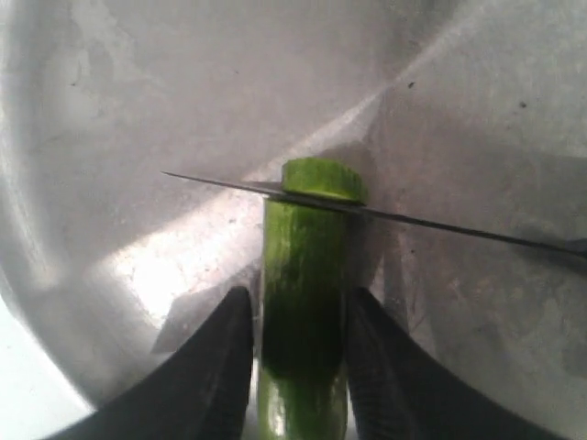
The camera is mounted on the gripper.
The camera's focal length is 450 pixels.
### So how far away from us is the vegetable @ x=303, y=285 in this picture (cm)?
Around 10.9 centimetres.

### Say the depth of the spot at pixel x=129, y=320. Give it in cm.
Around 14.4 centimetres.

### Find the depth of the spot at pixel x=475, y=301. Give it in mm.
Around 135 millimetres.

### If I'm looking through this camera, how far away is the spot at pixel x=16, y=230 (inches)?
Around 5.8 inches.

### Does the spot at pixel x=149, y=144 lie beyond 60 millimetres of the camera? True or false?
True.

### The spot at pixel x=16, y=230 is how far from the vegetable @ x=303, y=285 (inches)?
Around 3.9 inches.

